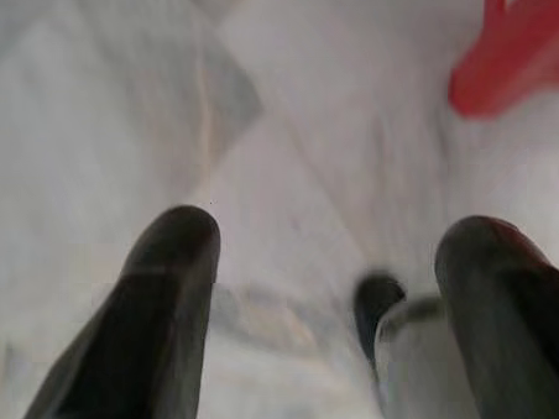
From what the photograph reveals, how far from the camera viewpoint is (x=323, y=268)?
657mm

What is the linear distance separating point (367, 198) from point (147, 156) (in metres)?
0.301

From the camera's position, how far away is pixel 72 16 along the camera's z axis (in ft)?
2.364

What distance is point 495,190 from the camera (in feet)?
2.118

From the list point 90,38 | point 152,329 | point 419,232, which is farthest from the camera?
point 90,38

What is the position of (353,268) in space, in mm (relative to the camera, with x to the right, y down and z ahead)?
(95, 78, 654)

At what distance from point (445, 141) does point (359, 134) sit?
11.3 cm

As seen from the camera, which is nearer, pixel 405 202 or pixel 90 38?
pixel 405 202

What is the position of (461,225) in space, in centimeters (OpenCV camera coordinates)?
(3.8, 0.3, 10.3)

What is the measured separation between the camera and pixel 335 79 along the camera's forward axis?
67.2 centimetres

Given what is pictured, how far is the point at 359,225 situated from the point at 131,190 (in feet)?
1.014

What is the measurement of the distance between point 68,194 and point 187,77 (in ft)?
0.750

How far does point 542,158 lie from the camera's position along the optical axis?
64.4 cm

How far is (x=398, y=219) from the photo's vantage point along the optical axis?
25.71 inches

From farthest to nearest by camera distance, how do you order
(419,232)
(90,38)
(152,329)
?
(90,38) → (419,232) → (152,329)

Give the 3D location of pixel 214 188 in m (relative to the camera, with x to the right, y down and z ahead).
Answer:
(-0.087, -0.027, 0.678)

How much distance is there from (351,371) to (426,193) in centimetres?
25.0

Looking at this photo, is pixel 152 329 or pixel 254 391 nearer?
pixel 152 329

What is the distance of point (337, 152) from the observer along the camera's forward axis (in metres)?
0.665

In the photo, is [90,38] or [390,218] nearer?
[390,218]

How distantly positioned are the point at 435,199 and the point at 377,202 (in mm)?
75

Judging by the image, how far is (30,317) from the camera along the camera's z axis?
0.696 meters

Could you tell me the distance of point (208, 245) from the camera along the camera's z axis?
0.097 m
